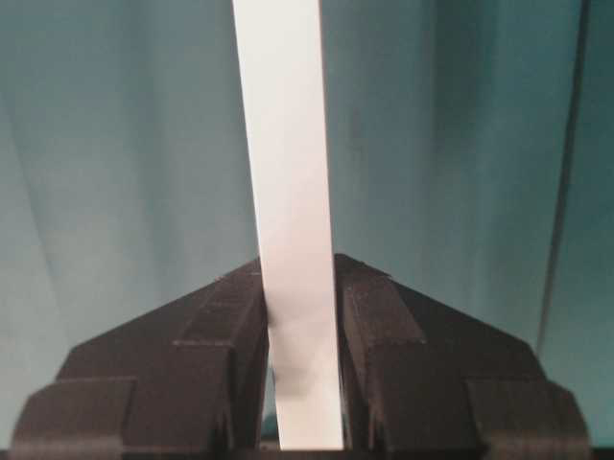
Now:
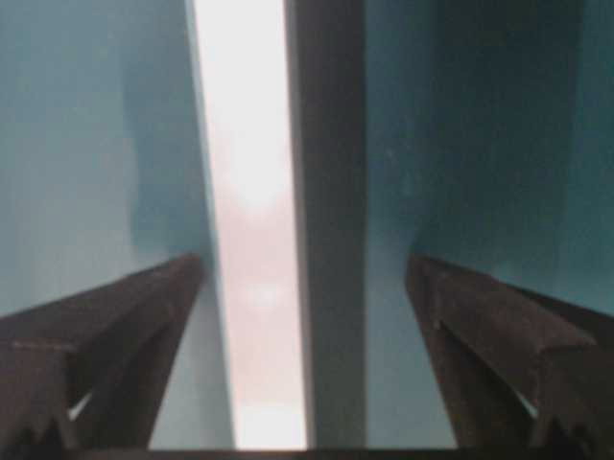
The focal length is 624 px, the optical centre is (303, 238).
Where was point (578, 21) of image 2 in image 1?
out of view
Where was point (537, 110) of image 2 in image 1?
[388, 26]
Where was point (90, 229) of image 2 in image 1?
[191, 82]
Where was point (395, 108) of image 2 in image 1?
[328, 25]
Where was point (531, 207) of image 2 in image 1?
[388, 70]
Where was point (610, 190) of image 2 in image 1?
[421, 62]
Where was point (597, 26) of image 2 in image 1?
out of view
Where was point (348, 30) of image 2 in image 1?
out of view
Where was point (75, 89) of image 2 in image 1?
[188, 16]
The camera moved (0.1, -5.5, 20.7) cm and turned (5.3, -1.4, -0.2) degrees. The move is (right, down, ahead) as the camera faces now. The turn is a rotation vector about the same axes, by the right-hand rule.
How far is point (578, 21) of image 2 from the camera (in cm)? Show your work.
In image 1: out of view, so can't triangulate
Depth ≈ 14.1 cm
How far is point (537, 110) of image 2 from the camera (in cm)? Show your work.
In image 1: (388, 26)
Lens distortion: small
Corrected for the turn = (388, 26) rotated by (-5.3, 1.4, 0.2) degrees = (402, 88)
Parallax in x = 402 - 537 = -135 px
Pixels from centre = 402 - 303 = 99 px
Depth = (focal length × move right - pixels from centre × move ahead) / parallax = (624 × 0.1 - 99 × 20.7) / (-135) = (62.4 - 2049.3) / (-135) = -1986.9 / (-135) = 14.7 cm
